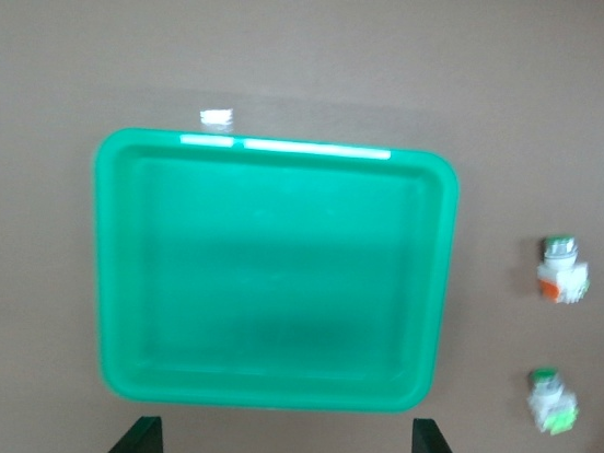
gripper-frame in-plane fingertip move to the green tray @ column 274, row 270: 32 mm left and 35 mm up.
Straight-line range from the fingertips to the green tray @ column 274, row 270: 272 mm.
